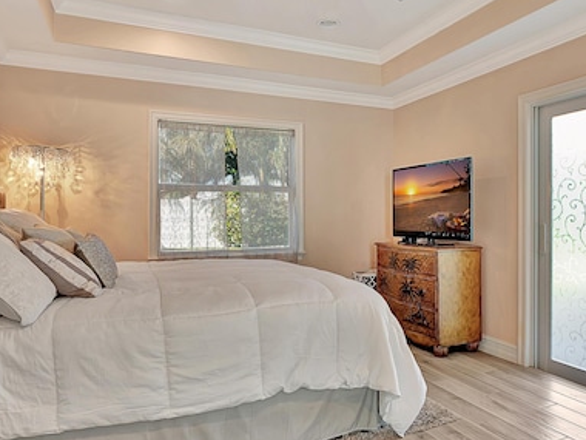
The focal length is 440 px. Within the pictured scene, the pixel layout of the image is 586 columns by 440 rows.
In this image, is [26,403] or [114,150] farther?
[114,150]

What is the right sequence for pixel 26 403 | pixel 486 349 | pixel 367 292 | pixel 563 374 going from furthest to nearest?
pixel 486 349 > pixel 563 374 > pixel 367 292 > pixel 26 403

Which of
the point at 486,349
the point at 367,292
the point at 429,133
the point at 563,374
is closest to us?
the point at 367,292

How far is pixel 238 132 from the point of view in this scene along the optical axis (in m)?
4.42

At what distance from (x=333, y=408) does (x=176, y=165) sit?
9.25 ft

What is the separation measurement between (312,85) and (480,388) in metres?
3.13

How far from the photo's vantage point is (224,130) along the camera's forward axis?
4.38 meters

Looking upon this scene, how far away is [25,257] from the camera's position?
1949 mm

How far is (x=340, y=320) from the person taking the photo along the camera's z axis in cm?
208

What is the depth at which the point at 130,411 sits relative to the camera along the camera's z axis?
176cm

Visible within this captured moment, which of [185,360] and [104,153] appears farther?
[104,153]

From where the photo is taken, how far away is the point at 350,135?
479 centimetres

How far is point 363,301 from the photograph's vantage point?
84.5 inches

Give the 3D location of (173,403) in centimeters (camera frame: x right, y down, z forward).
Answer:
(-47, 74, 181)

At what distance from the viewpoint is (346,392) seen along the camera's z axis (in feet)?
7.17

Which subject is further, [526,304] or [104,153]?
[104,153]

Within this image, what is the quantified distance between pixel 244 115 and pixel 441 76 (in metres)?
1.92

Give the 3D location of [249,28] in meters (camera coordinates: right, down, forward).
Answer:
(-0.36, -1.63, 3.88)

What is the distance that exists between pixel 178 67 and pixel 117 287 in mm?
2403

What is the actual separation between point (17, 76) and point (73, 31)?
0.67 meters

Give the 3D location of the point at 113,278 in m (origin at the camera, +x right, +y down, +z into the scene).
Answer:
(-0.92, 0.31, 2.38)

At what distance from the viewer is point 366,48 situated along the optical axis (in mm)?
4244

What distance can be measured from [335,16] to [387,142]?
1717 millimetres
